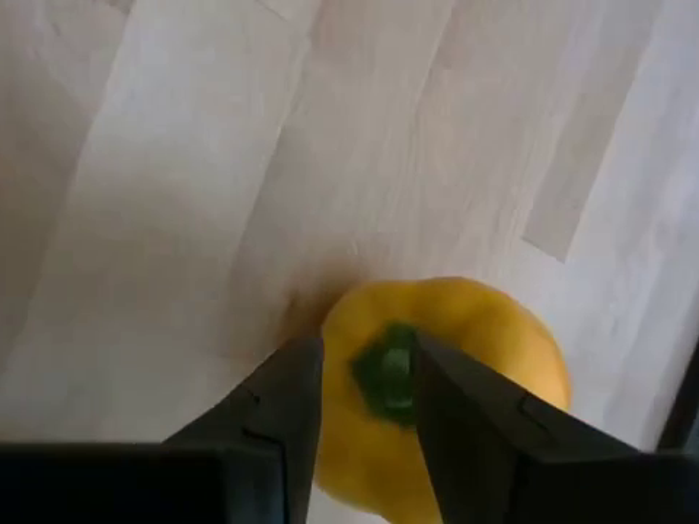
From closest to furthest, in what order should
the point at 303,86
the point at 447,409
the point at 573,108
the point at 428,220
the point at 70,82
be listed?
the point at 447,409 → the point at 70,82 → the point at 303,86 → the point at 428,220 → the point at 573,108

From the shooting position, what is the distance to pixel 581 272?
11.04 inches

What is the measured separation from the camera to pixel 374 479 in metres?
0.122

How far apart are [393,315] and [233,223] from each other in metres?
0.054

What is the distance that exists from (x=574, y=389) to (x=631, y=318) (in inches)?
2.98

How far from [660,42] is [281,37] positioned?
0.249m

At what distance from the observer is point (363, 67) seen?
0.153 meters

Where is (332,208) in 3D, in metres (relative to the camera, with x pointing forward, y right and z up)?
(0.159, -0.006, 0.018)

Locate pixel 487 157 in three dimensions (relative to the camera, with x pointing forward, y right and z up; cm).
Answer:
(20.2, 5.8, 4.4)

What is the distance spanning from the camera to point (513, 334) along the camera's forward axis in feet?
0.418

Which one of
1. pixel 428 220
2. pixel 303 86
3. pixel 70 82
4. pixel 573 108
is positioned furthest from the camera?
pixel 573 108

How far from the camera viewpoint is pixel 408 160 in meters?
0.175

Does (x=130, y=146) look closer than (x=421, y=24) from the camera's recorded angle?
Yes

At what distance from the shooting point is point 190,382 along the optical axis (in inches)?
5.53

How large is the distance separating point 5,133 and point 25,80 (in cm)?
1.2

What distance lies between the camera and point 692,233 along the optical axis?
38.2cm

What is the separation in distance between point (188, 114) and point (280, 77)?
3.0 cm

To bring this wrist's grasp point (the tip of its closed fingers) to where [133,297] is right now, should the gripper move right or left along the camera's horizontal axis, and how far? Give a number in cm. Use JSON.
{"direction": "left", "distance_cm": 6.4}

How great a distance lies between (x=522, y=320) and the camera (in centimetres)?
13.2

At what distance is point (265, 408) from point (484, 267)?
17.1 cm

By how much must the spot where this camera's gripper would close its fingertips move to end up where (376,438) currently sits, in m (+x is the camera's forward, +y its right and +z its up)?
(0.014, 0.001, -0.027)

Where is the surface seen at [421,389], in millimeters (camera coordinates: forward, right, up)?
(96, 14, -26)

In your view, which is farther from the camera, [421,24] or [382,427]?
[421,24]

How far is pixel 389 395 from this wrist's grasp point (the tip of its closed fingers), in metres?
0.024

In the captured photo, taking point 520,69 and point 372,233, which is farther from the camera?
point 520,69

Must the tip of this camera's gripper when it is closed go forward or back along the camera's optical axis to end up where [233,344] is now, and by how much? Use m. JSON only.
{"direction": "forward", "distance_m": 0.037}

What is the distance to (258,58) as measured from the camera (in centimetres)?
13.1
